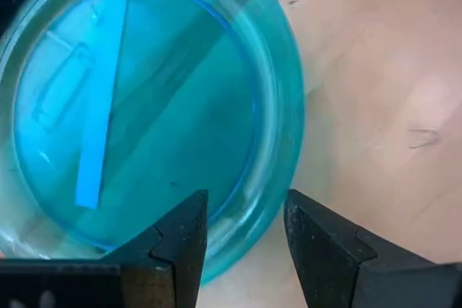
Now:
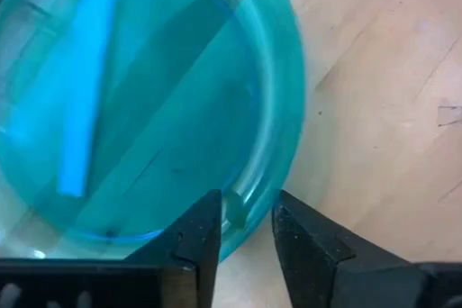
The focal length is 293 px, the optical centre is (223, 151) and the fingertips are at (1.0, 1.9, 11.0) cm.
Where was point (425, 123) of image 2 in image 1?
[398, 146]
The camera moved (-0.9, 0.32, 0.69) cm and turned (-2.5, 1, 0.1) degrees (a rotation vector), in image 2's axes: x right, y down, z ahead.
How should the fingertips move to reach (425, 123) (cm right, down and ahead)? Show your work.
Match in image 1: (398, 146)
Lens distortion: small
Corrected for the turn = (398, 146) rotated by (2.5, -1, -0.1) degrees = (391, 133)
Disparity in x = 391 - 425 = -34 px
Pixels from centre = 391 - 223 = 168 px
Depth = (focal length · move right - pixels from centre · move ahead) / disparity = (293 · (-0.9) - 168 · 0.69) / (-34) = (-263.7 - 115.92) / (-34) = -379.62 / (-34) = 11.2 cm
Right of the camera = (x - centre x) · depth / focal length = (425 - 223) · 11.2 / 293 = 7.7 cm
Down from the camera = (y - centre y) · depth / focal length = (123 - 151) · 11.2 / 293 = -1.1 cm
From the fingertips = (right, down, depth) - fingertips = (7.7, -1.1, 11.2) - (1.0, 1.9, 11.0) = (6.7, -3.0, 0.2) cm
Would the fingertips close on that exact spot? no
